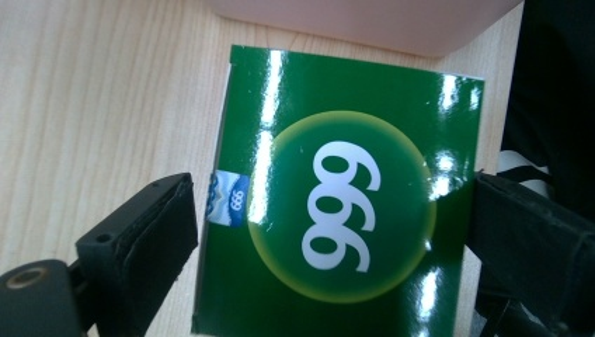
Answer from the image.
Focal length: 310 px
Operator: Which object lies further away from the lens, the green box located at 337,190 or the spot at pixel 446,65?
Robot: spot at pixel 446,65
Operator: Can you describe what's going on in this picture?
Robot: A glossy green box printed with the number 999 sits on a light wooden surface between two black gripper fingers. A pale pink object is partly visible at the top edge, and there is dark material along the right side.
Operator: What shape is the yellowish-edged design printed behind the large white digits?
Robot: A circle.
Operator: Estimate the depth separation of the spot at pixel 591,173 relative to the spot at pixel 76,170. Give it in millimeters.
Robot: 37
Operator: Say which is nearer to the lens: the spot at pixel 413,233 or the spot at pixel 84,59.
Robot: spot at pixel 413,233
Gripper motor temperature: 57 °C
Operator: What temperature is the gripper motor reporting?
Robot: The gripper motor is reporting 57 °C.
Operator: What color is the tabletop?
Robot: The tabletop is a light, pale wood color.
